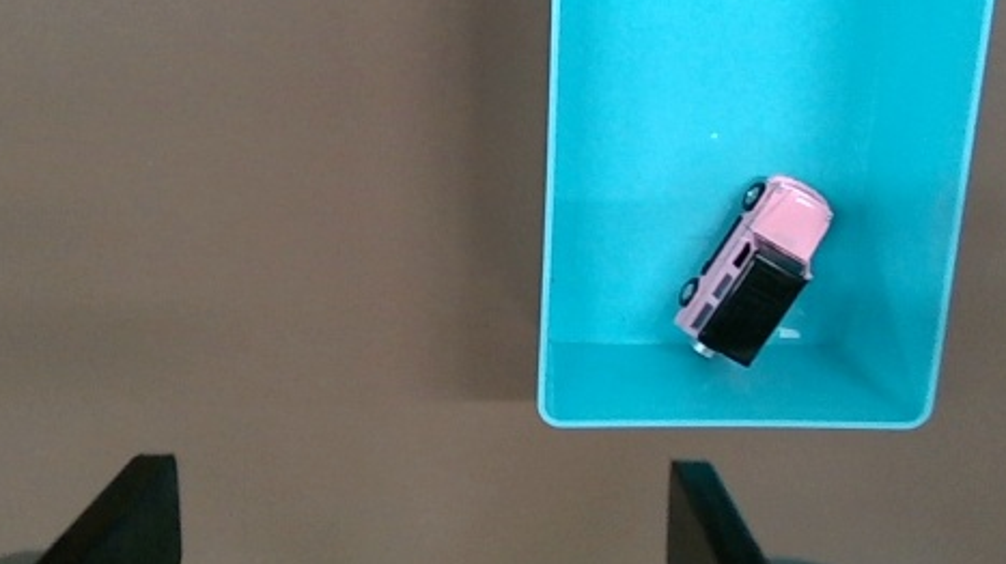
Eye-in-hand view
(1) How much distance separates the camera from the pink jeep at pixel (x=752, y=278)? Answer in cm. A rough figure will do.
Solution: Around 53 cm.
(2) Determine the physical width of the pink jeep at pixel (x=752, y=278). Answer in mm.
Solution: I'd put it at 58 mm.
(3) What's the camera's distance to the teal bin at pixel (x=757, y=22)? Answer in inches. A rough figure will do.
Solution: About 22 in.
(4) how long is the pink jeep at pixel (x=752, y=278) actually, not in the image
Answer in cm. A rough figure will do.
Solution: It's 13 cm long.
